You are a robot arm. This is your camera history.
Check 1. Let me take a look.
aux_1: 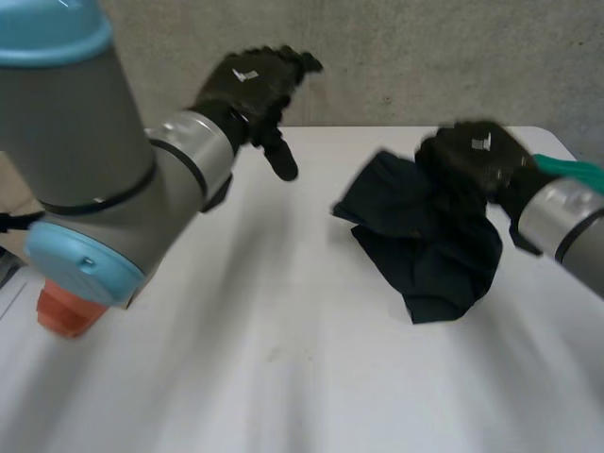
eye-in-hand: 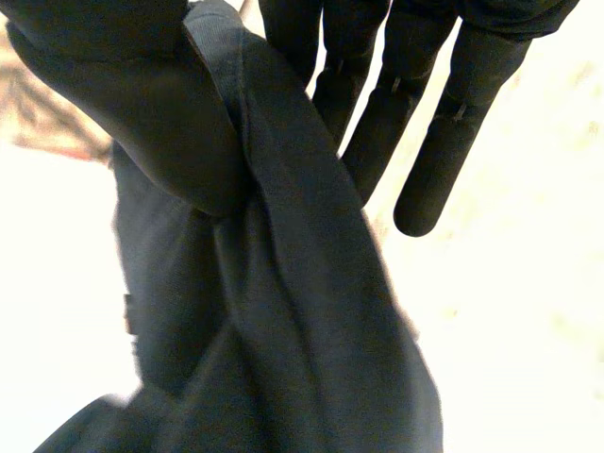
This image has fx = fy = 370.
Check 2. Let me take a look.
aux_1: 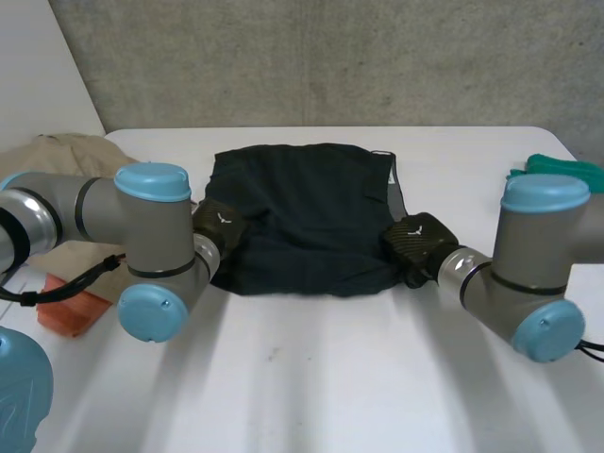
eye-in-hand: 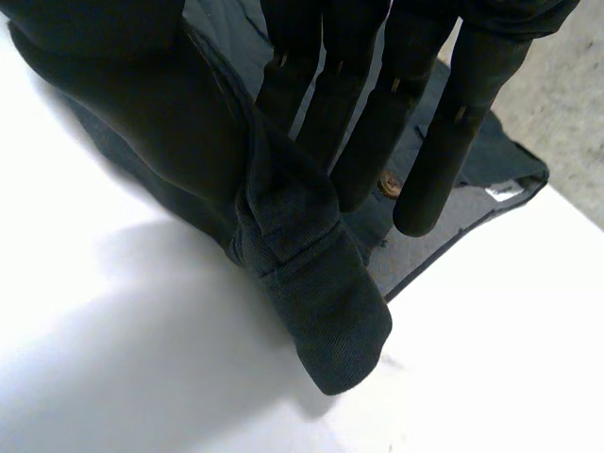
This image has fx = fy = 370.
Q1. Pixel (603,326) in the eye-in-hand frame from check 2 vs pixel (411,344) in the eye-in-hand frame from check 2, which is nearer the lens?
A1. Pixel (411,344) in the eye-in-hand frame from check 2 is the nearer one.

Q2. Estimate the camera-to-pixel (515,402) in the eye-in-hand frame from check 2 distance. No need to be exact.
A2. Approximately 10 in.

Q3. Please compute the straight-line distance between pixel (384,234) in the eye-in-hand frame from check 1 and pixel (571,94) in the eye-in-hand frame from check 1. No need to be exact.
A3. Straight line: 14 in.

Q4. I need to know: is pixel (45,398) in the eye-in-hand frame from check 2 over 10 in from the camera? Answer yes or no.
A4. No

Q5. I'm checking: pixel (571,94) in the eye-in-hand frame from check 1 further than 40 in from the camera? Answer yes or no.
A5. No

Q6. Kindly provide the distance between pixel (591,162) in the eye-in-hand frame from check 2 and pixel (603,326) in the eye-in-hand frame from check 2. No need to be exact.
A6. Looks like 11 in.

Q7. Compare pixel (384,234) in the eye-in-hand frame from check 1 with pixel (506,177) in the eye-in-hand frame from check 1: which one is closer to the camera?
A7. Pixel (506,177) in the eye-in-hand frame from check 1, it seems.

